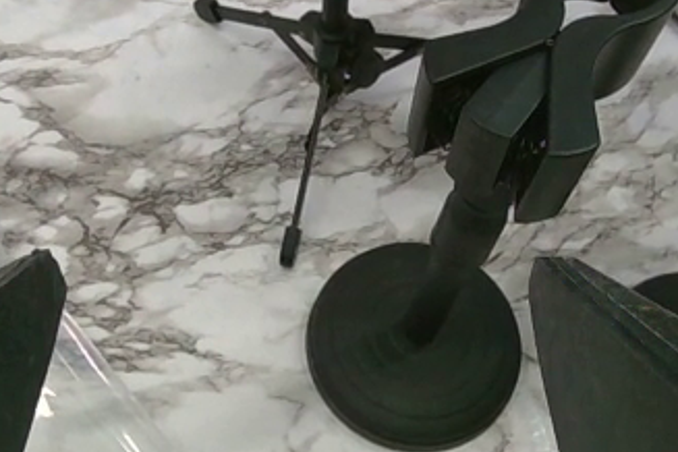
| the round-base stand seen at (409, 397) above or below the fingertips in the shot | below |
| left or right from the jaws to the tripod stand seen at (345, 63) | right |
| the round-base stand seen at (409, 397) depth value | 39.0 centimeters |
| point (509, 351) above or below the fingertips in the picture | below |
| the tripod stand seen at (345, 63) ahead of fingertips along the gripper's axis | 25.5 centimeters |
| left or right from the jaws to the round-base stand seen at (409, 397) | right |
